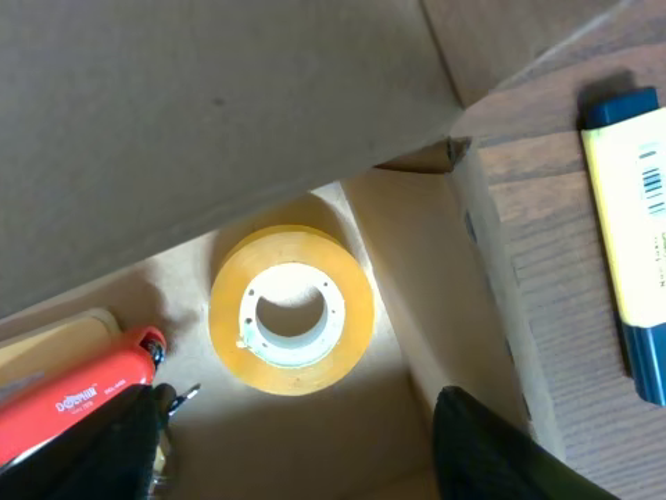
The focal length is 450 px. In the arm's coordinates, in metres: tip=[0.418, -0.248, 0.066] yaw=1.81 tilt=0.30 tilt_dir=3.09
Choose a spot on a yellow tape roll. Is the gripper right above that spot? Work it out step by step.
Yellow tape roll: pixel (283, 365)
Spot straight below the gripper: (273, 318)
Error right in the picture ≈ 0.003 m
Error up in the picture ≈ -0.014 m
Picture right, in the arm's axes = (cos(yaw), sin(yaw)) = (cos(1.81), sin(1.81)) = (-0.237, 0.972)
Picture up, in the arm's axes = (-sin(yaw), cos(yaw)) = (-0.972, -0.237)
Move = error right * picture right + error up * picture up = 0.003 * (-0.237, 0.972) + (-0.014) * (-0.972, -0.237) = (0.013, 0.006) m
Goal = tip + move = (0.418, -0.248) + (0.013, 0.006) = (0.431, -0.242) m
Length of the move = sqrt(0.013^2 + 0.006^2) = 0.014 m
Lined up (within 0.02 m)? 0.014 < 0.02, so yes
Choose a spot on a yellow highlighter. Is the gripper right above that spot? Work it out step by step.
Yellow highlighter: pixel (626, 134)
Spot straight below the gripper: (273, 318)
Error right in the picture ≈ 0.117 m
Error up in the picture ≈ 0.064 m
Picture right, in the arm's axes = (cos(yaw), sin(yaw)) = (cos(1.81), sin(1.81)) = (-0.237, 0.972)
Picture up, in the arm's axes = (-sin(yaw), cos(yaw)) = (-0.972, -0.237)
Move = error right * picture right + error up * picture up = 0.117 * (-0.237, 0.972) + 0.064 * (-0.972, -0.237) = (-0.090, 0.099) m
Goal = tip + move = (0.418, -0.248) + (-0.090, 0.099) = (0.328, -0.149) m
Length of the move = sqrt((-0.090)^2 + 0.099^2) = 0.134 m
Lined up (within 0.02 m)? 0.134 >= 0.02, so no
